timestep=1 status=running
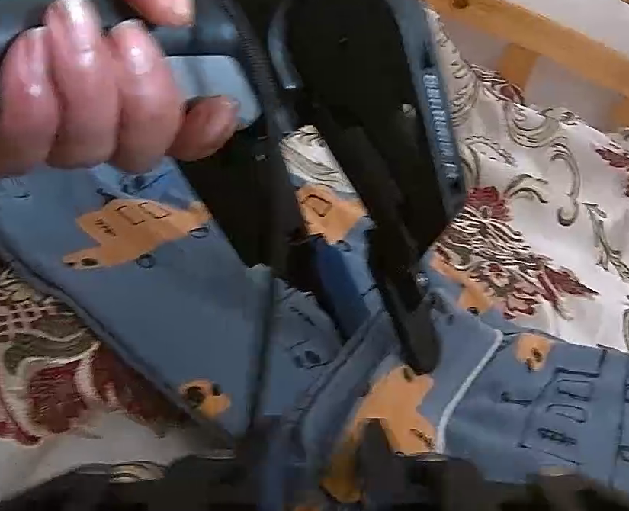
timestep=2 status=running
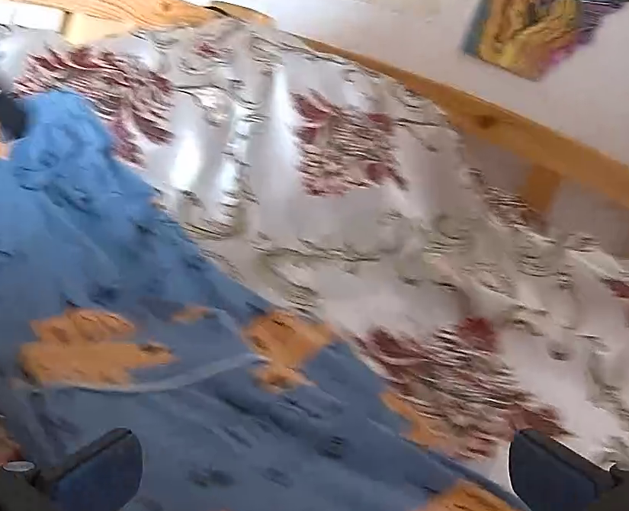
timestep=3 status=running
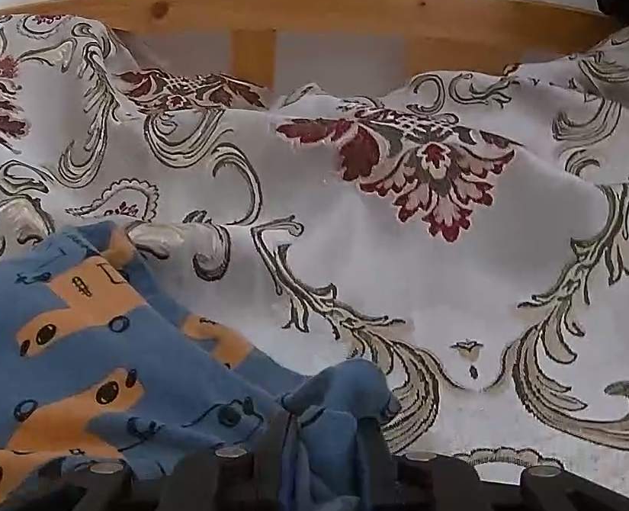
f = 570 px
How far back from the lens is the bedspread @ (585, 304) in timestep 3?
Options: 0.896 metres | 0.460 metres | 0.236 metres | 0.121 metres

0.236 metres

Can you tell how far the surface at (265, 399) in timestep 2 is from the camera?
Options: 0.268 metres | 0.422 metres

0.268 metres

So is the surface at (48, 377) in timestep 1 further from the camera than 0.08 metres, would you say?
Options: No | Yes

Yes

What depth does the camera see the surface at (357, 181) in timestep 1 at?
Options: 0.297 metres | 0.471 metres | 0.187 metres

0.187 metres

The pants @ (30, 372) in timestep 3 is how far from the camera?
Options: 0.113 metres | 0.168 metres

0.168 metres

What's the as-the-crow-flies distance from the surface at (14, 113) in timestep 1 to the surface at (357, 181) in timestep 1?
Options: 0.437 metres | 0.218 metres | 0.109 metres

0.109 metres

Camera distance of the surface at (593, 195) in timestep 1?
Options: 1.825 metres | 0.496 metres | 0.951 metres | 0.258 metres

0.496 metres

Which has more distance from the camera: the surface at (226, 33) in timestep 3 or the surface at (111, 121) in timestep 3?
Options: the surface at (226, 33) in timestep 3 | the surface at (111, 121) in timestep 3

the surface at (226, 33) in timestep 3

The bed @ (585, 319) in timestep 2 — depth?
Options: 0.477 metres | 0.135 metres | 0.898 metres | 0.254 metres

0.477 metres

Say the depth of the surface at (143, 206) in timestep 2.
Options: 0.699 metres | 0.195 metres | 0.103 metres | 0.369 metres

0.369 metres

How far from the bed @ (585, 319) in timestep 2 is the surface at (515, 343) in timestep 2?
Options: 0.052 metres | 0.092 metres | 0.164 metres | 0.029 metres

0.092 metres

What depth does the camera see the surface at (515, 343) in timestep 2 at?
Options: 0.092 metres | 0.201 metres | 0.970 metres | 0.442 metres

0.442 metres

